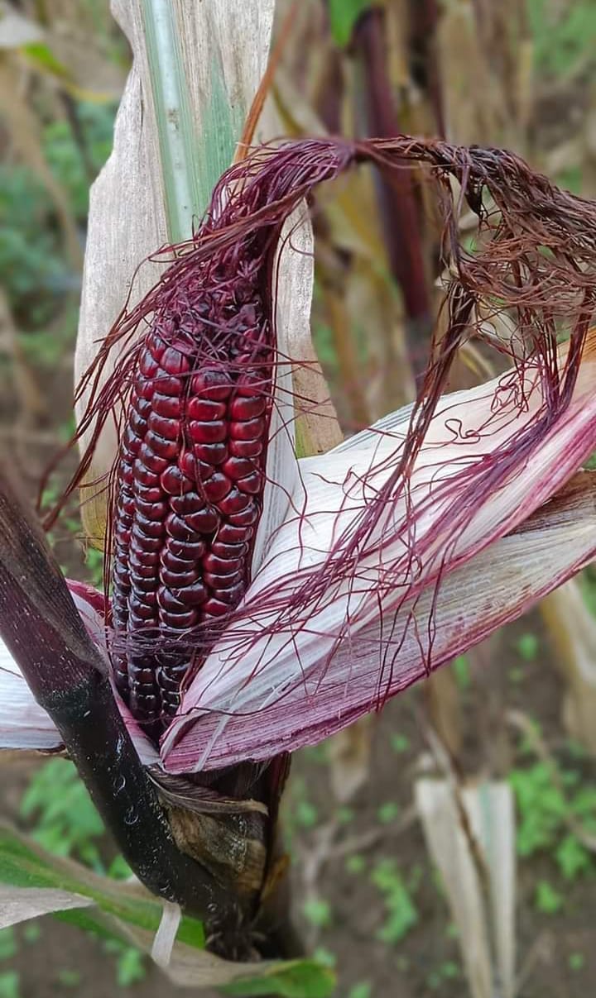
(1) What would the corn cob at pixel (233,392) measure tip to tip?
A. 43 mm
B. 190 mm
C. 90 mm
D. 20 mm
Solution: B
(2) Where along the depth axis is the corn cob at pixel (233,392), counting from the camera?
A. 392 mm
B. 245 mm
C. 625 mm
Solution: A
